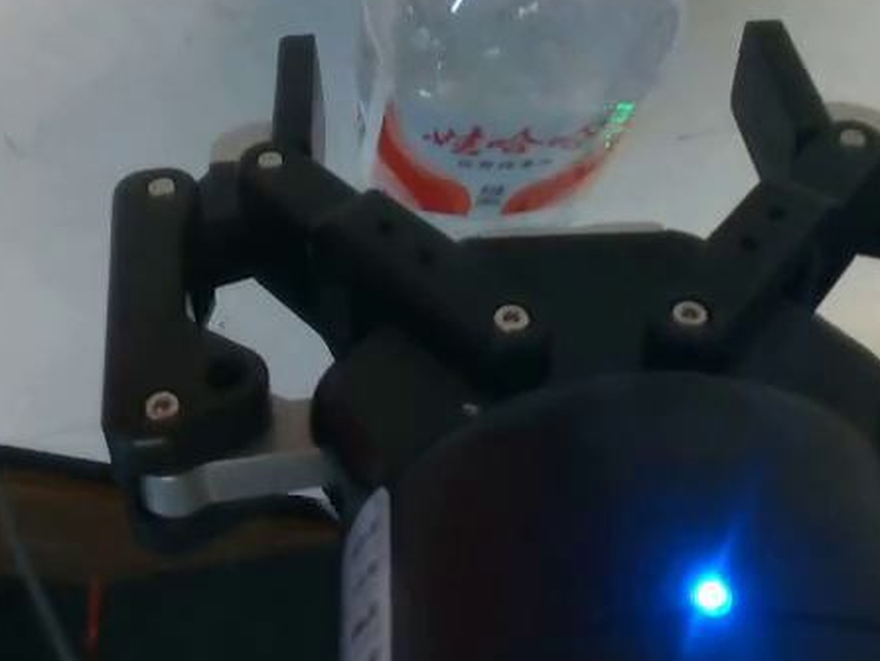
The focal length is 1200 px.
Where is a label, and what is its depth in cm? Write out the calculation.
Pixel: (446, 164)
Opposite edges: (378, 158), (604, 160)
Span in pixels = sqrt((604 - 378)**2 + (160 - 158)**2) = 226 px
Actual span ~ 5.0 cm
Distance = focal length * actual span / span in pixels = 1200 * 5.0 / 226 = 26.5 cm
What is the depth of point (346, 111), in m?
0.353
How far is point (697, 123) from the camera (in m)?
0.371
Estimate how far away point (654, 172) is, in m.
0.401
